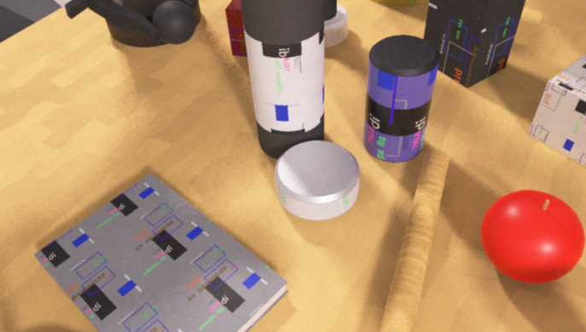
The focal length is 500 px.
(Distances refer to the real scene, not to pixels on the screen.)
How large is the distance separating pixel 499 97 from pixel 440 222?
0.697ft

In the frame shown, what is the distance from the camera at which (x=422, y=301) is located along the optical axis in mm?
436

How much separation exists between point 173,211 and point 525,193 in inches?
12.60

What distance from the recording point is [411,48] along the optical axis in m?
0.484

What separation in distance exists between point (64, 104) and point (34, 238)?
0.215 meters

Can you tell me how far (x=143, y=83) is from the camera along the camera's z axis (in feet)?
2.204

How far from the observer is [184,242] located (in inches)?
18.46

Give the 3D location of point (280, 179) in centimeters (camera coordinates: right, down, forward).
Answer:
(-1.2, 1.4, 49.3)

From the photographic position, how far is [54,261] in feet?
1.512

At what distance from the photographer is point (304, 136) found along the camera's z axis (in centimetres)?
53.6

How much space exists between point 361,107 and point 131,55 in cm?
34.4

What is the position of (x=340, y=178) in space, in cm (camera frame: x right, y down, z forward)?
(4.6, 1.2, 49.1)

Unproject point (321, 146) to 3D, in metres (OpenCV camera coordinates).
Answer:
(0.029, -0.020, 0.522)

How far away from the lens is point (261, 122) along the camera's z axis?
53.6 centimetres

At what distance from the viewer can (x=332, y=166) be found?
1.647 ft

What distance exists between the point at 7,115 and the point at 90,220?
252 mm

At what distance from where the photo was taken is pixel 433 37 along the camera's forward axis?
0.638 metres
